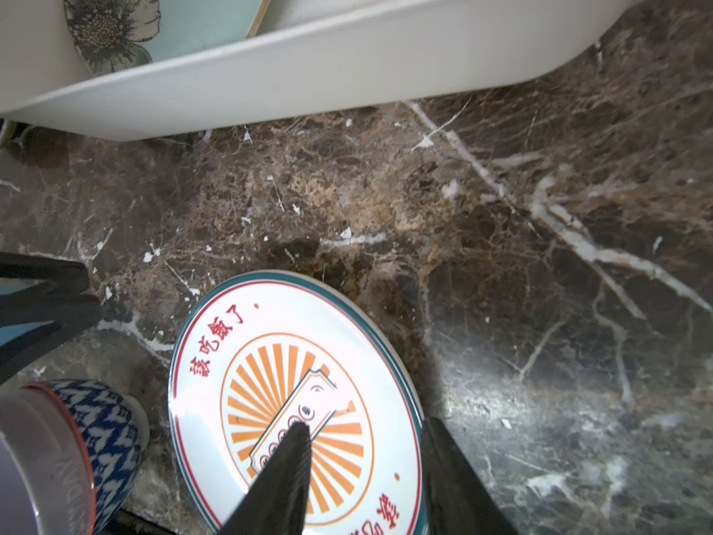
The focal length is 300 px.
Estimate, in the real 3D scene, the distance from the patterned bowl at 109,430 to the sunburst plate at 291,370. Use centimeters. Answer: 14.4 centimeters.
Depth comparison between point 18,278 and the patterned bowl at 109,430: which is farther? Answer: The patterned bowl at 109,430.
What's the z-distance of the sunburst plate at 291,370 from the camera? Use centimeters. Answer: 18.6 centimeters.
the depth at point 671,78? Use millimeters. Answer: 113 millimeters.
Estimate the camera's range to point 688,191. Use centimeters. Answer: 11.3 centimeters.
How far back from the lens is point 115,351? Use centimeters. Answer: 27.6 centimeters.
